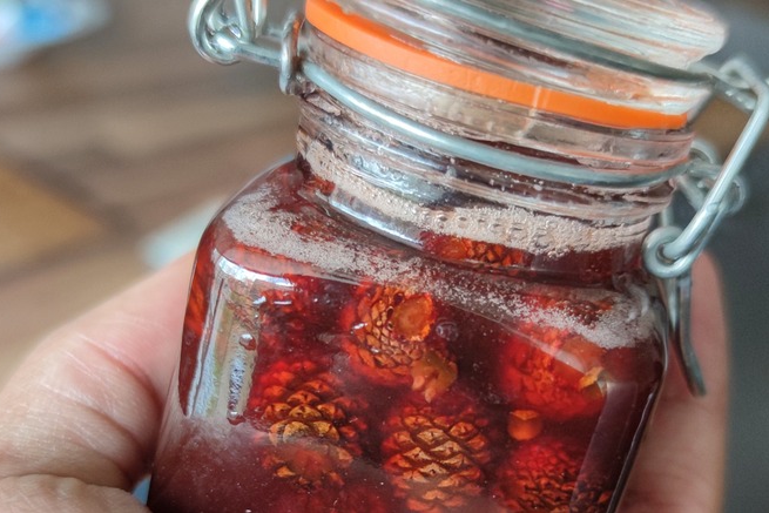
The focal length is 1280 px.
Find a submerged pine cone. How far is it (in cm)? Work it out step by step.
Pixel: (555, 363)
Endpoints: (512, 434), (571, 298)
Apparent span = √((571 − 512)² + (434 − 298)²) = 148 px
True span ≈ 1.7 cm
Depth = focal length × true span ÷ apparent span = 1280 × 1.7 ÷ 148 = 14.7 cm
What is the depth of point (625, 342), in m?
0.146
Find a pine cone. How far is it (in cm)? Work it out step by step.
Pixel: (305, 423)
Endpoints: (277, 362), (336, 485)
Apparent span = √((336 − 277)² + (485 − 362)²) = 136 px
True span ≈ 1.6 cm
Depth = focal length × true span ÷ apparent span = 1280 × 1.6 ÷ 136 = 15.1 cm
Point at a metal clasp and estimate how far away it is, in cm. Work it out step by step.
Pixel: (714, 194)
Endpoints: (690, 389), (761, 76)
Apparent span = √((761 − 690)² + (389 − 76)²) = 321 px
True span ≈ 3.9 cm
Depth = focal length × true span ÷ apparent span = 1280 × 3.9 ÷ 321 = 15.6 cm
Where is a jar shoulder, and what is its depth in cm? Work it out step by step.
Pixel: (382, 261)
Endpoints: (216, 218), (660, 328)
Apparent span = √((660 − 216)² + (328 − 218)²) = 457 px
True span ≈ 5.2 cm
Depth = focal length × true span ÷ apparent span = 1280 × 5.2 ÷ 457 = 14.6 cm
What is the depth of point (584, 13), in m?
0.137
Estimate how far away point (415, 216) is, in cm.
14.8
